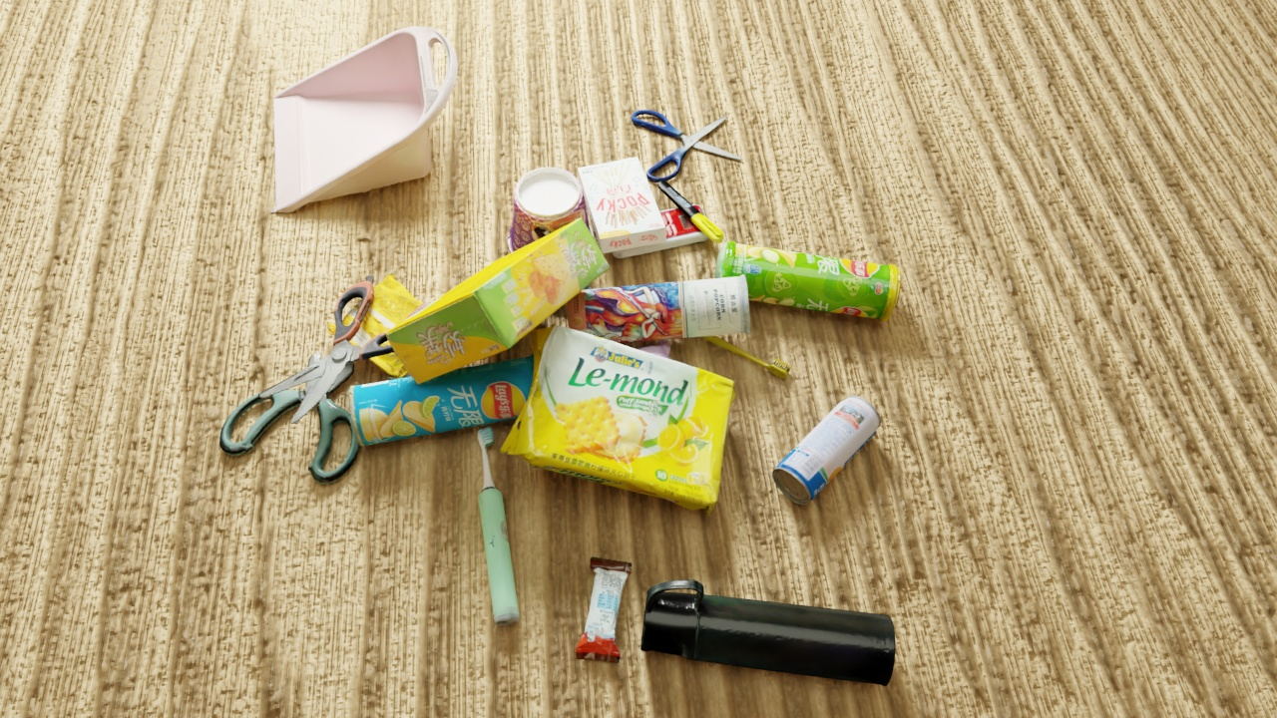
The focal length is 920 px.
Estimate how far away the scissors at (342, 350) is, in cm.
102.9
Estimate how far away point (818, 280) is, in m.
1.10
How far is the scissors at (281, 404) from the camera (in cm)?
103.5
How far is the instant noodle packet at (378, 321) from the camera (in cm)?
108.8
